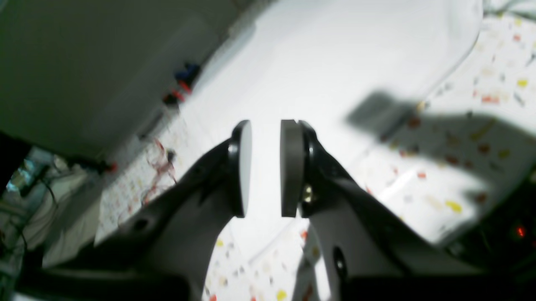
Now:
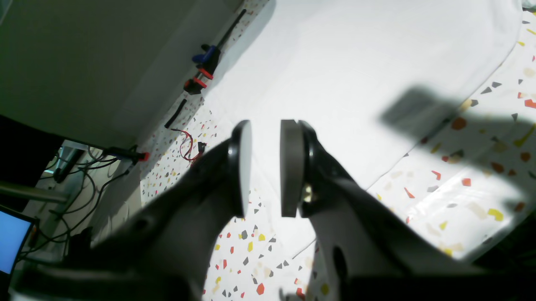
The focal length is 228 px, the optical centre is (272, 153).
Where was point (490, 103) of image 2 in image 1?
[442, 104]
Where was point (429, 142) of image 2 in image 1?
[388, 140]
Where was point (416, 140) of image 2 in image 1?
[375, 139]
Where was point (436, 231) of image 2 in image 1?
hidden
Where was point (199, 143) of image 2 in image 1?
[169, 153]
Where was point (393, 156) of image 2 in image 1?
[355, 153]
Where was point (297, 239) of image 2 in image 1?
[255, 245]
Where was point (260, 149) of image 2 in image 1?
hidden
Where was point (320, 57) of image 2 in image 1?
[293, 69]
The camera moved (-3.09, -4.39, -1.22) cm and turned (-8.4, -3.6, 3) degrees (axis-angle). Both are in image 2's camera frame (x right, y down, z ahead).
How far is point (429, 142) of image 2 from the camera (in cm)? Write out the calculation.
Same point in image 1: (388, 140)
Lens distortion: small
Corrected for the turn = (388, 140) rotated by (8.4, 3.6, -3) degrees = (408, 98)
Parallax in y = 98 - 142 = -44 px
Pixels from centre = 98 - 153 = -55 px
Depth = (focal length * move down - pixels from centre * move ahead) / parallax = (228 * (-4.39) - (-55) * (-1.22)) / (-44) = (-1000.92 - 67.1) / (-44) = -1068.02 / (-44) = 24.3 cm
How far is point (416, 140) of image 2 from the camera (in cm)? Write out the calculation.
Same point in image 1: (375, 139)
Lens distortion: small
Corrected for the turn = (375, 139) rotated by (8.4, 3.6, -3) degrees = (394, 98)
Parallax in y = 98 - 140 = -42 px
Pixels from centre = 98 - 153 = -55 px
Depth = (focal length * move down - pixels from centre * move ahead) / parallax = (228 * (-4.39) - (-55) * (-1.22)) / (-42) = (-1000.92 - 67.1) / (-42) = -1068.02 / (-42) = 25.4 cm
